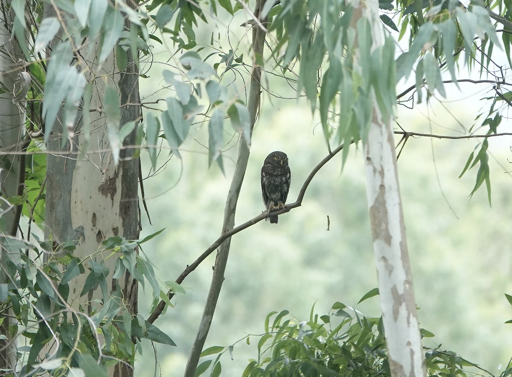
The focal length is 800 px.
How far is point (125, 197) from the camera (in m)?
2.447
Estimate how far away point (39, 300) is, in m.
1.980
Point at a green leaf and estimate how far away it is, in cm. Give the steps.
Position in the image: (449, 44)
Edges: (447, 19), (458, 85)
Apparent size = √((458 − 447)² + (85 − 19)²) = 67 px
Physical size ≈ 13.7 cm
Depth = focal length × physical size / apparent size = 800 × 13.7 / 67 = 163.6 cm
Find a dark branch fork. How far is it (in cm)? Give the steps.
Position in the image: (240, 229)
Edges: (147, 318), (342, 148)
Apparent size = √((342 − 147)² + (318 − 148)²) = 259 px
Physical size ≈ 77.9 cm
Depth = focal length × physical size / apparent size = 800 × 77.9 / 259 = 240.6 cm
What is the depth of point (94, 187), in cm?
239.0
